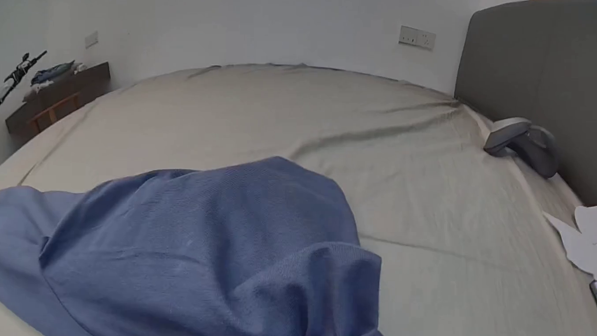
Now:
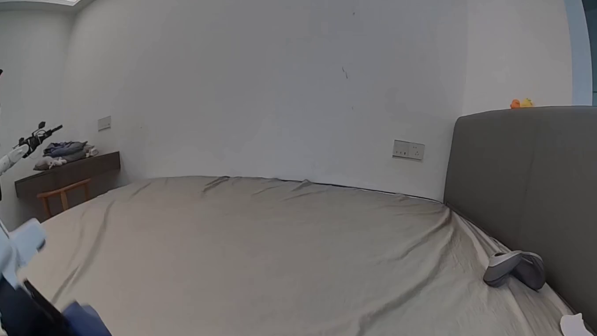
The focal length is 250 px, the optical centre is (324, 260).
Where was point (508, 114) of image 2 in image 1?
[526, 5]
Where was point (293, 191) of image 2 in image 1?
[284, 71]
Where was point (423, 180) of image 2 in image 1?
[433, 72]
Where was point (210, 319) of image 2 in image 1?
[145, 153]
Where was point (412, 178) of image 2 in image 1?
[420, 68]
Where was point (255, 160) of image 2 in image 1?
[247, 47]
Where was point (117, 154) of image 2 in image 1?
[106, 65]
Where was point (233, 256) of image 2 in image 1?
[194, 110]
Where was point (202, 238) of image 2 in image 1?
[170, 104]
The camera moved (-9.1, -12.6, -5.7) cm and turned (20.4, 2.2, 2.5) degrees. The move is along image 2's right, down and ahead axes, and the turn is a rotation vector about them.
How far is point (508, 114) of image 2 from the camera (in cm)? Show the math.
Match in image 1: (526, 5)
Lens distortion: too large to triangulate
Estimated depth ≈ 64.1 cm
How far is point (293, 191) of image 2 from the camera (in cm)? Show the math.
Match in image 1: (284, 71)
Lens distortion: too large to triangulate
Estimated depth ≈ 115.1 cm
